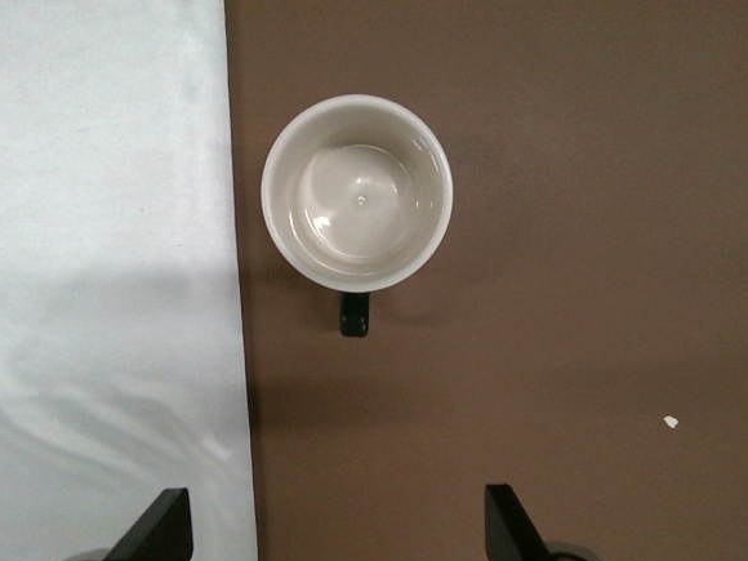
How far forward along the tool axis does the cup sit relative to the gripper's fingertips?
180 millimeters
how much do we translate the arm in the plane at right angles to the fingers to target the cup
right 2 millimeters / up 118 millimeters
